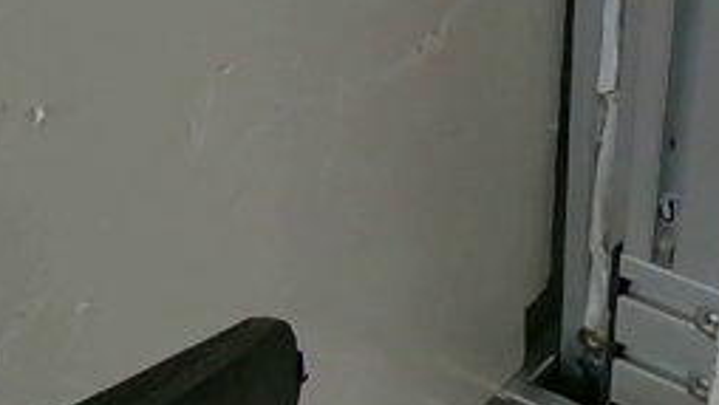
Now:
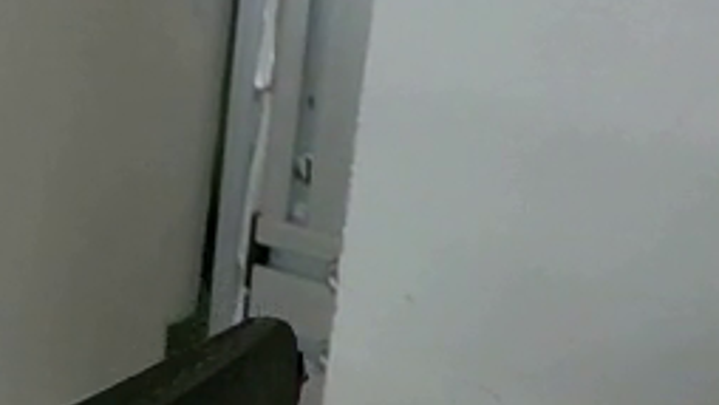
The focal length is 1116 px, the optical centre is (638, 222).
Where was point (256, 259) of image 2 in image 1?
[620, 289]
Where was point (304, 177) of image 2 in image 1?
[667, 216]
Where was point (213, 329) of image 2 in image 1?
[568, 307]
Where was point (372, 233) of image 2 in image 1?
out of view
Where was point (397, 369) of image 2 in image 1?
out of view
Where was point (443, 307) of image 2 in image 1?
out of view
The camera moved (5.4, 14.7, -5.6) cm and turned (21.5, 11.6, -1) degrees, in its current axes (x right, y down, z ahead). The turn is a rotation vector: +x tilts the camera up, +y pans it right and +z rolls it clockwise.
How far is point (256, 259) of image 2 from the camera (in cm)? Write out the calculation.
In image 1: (620, 289)
Lens distortion: small
Corrected for the turn = (620, 289) rotated by (-21.5, -11.6, 1) degrees = (368, 748)
Shift in y = 748 - 259 = 489 px
Pixels from centre = 748 - 222 = 526 px
Depth = (focal length * move down - pixels from centre * move ahead) / shift = (1116 * 14.7 - 526 * (-5.6)) / 489 = (16405.2 - (-2945.6)) / 489 = 19350.8 / 489 = 39.6 cm
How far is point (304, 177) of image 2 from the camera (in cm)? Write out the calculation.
In image 1: (667, 216)
Lens distortion: small
Corrected for the turn = (667, 216) rotated by (-21.5, -11.6, 1) degrees = (426, 658)
Shift in y = 658 - 177 = 481 px
Pixels from centre = 658 - 222 = 436 px
Depth = (focal length * move down - pixels from centre * move ahead) / shift = (1116 * 14.7 - 436 * (-5.6)) / 481 = (16405.2 - (-2441.6)) / 481 = 18846.8 / 481 = 39.2 cm
